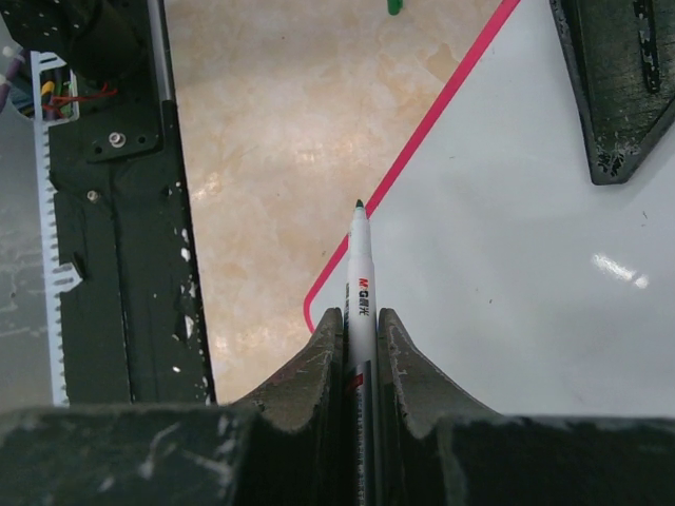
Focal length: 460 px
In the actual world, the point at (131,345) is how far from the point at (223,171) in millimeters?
165 mm.
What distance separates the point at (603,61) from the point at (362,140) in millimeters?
262 mm.
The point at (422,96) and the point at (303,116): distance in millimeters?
106 mm.
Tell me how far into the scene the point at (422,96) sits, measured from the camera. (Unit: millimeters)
394 mm.
